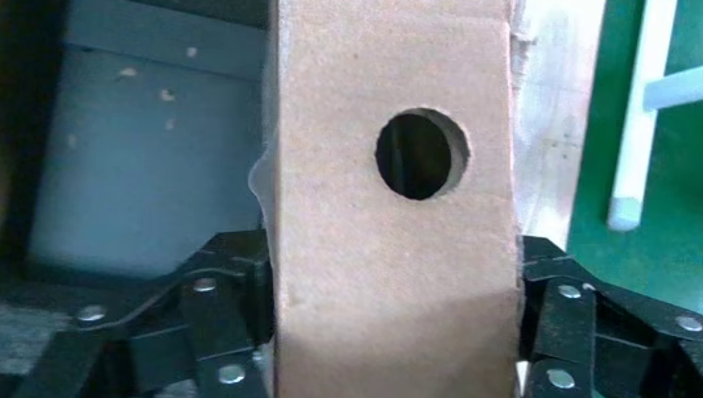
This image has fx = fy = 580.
1. Estimate, in the real 3D scene, the distance from the spot at pixel x=427, y=323 to the spot at pixel x=664, y=236. In cm, please. Answer in JSON.
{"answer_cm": 132.8}
2. Locate any box with one point. Answer in JSON.
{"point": [396, 269]}
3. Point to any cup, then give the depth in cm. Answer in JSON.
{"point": null, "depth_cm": null}
